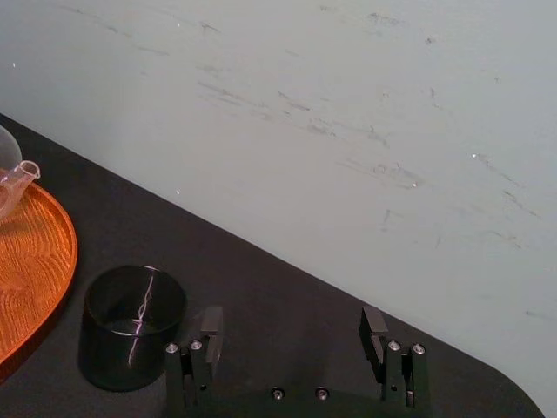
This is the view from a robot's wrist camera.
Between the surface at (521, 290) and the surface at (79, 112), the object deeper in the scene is the surface at (79, 112).
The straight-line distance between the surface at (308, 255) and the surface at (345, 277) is 5.3 centimeters.
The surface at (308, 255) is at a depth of 43.6 centimeters.
